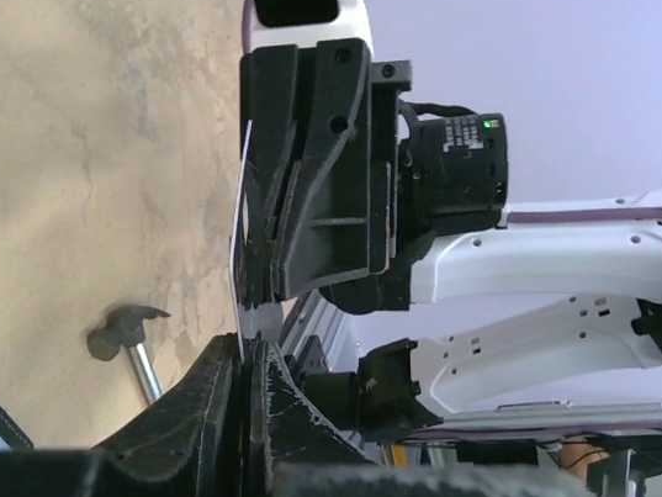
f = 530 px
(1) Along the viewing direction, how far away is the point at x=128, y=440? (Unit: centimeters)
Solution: 7.3 cm
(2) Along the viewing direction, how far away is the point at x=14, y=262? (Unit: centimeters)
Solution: 25.1 cm
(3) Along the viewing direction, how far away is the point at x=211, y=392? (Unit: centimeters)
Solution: 9.6 cm
